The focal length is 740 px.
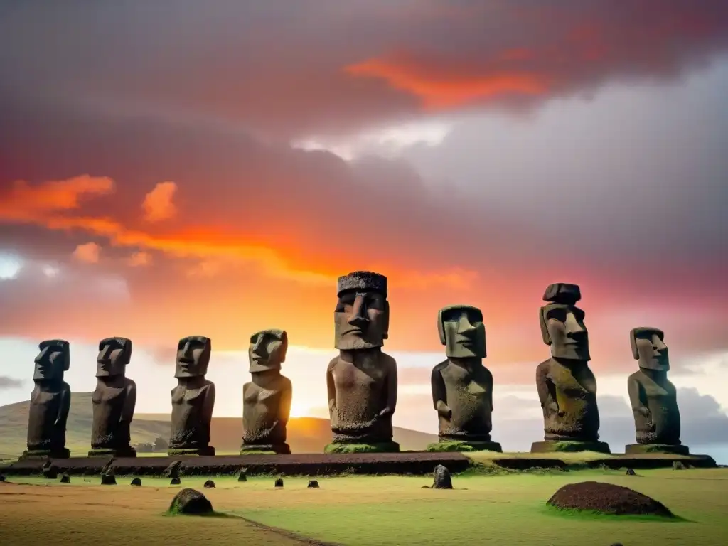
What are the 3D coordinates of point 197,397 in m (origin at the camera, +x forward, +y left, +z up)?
(17.47, 3.92, -2.95)

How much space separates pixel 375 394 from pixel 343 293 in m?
2.34

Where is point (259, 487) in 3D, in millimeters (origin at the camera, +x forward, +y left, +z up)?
(10297, 1449, -2983)

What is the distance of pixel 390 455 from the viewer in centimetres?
1298

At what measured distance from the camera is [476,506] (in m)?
7.27

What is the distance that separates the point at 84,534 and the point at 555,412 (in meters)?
12.6

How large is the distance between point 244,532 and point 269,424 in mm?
11091

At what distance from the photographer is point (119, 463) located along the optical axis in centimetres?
1373

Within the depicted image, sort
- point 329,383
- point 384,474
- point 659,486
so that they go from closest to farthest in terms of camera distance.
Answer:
point 659,486
point 384,474
point 329,383

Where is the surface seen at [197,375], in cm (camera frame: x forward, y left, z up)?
(1773, 400, -244)

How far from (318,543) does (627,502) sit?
2.88 meters

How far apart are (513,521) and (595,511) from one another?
2.40 feet

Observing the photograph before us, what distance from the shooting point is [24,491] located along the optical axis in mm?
9641

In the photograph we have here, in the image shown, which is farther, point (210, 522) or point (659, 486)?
point (659, 486)

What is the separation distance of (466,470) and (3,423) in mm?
44261

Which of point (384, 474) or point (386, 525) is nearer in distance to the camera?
point (386, 525)

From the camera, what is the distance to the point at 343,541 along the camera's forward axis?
201 inches

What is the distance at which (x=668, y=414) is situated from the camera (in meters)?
17.5

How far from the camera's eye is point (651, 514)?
6219 mm

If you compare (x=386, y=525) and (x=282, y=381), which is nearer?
(x=386, y=525)

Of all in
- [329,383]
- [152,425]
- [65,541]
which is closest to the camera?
[65,541]

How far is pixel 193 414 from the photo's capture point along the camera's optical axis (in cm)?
1738

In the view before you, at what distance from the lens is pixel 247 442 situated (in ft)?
54.1
